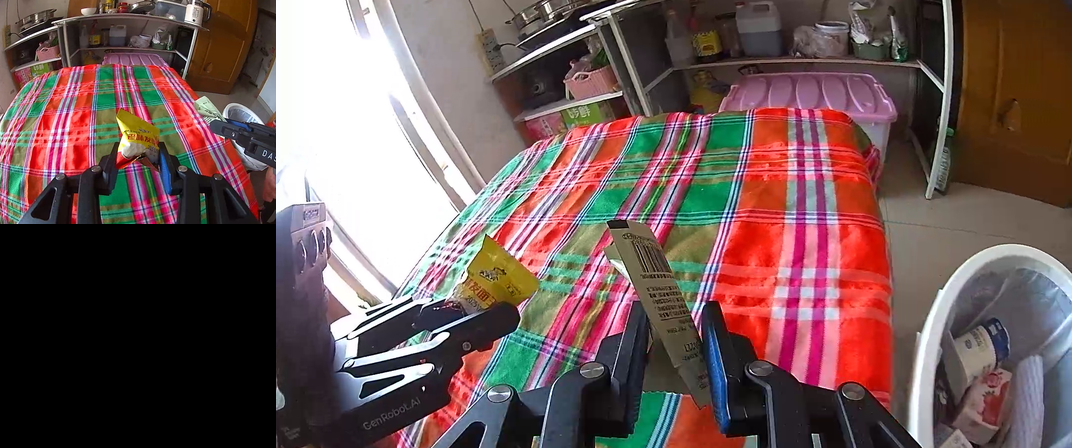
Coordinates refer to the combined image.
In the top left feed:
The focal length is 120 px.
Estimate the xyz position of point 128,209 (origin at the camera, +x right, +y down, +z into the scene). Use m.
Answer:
(-0.013, 0.126, 0.121)

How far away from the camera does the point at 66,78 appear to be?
31.6cm

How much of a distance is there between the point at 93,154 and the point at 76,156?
0.095 feet

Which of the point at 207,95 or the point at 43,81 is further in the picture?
the point at 207,95

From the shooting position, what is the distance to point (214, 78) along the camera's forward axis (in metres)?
1.19

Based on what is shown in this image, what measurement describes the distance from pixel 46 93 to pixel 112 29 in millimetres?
941

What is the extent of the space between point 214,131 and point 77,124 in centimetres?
22.8

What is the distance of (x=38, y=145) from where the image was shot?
0.16m

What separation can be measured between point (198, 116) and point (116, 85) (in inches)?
8.75

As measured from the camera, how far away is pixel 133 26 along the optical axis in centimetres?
101.7

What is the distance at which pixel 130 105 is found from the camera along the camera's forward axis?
0.27 m

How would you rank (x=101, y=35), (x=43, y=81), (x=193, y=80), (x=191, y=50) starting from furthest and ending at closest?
(x=193, y=80)
(x=101, y=35)
(x=191, y=50)
(x=43, y=81)

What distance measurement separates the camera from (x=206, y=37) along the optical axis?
861 millimetres

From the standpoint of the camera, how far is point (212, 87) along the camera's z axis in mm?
1273

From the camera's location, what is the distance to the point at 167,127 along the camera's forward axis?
0.23 m

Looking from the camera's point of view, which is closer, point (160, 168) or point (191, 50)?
point (160, 168)

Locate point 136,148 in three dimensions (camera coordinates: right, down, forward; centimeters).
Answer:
(-0.2, 3.0, 9.6)
